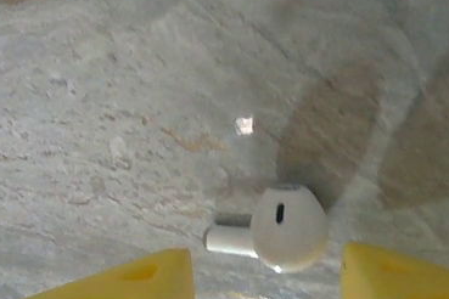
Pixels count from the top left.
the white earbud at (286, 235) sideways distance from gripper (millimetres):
right by 4
